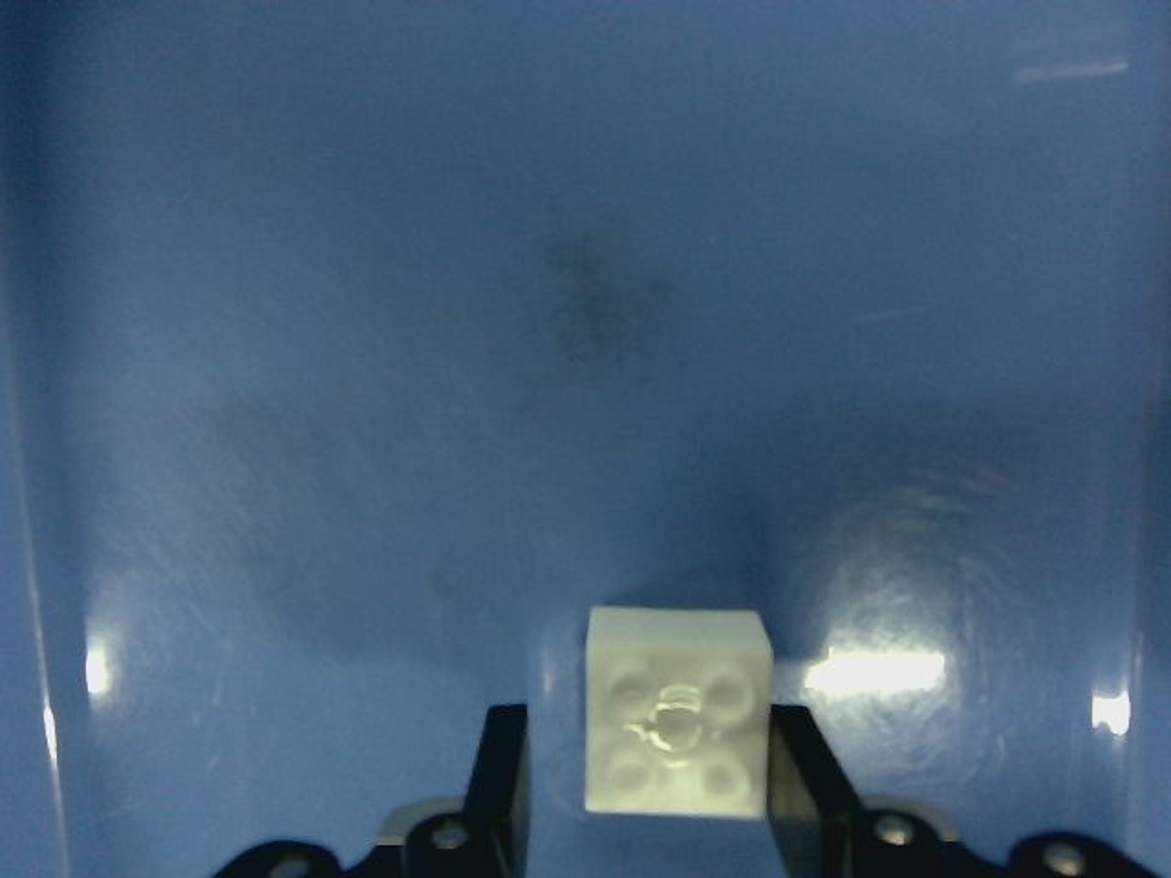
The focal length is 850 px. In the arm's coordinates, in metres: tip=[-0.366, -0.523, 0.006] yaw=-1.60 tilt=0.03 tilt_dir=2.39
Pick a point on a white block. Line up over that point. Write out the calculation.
White block: at (674, 734)
Where the gripper would land: (656, 745)
Offset right in the image: about 0.003 m
Offset up in the image: about 0.009 m
Image right, in the arm's axes = (cos(yaw), sin(yaw)) = (cos(-1.60), sin(-1.60)) = (-0.029, -1.000)
Image up, in the arm's axes = (-sin(yaw), cos(yaw)) = (1.000, -0.029)
Move = offset right * image right + offset up * image up = 0.003 * (-0.029, -1.000) + 0.009 * (1.000, -0.029) = (0.009, -0.003) m
Goal = tip + move = (-0.366, -0.523) + (0.009, -0.003) = (-0.357, -0.526) m
Distance to move = sqrt(0.009^2 + (-0.003)^2) = 0.009 m
Already lined up (within 0.02 m)? 0.009 < 0.02, so yes
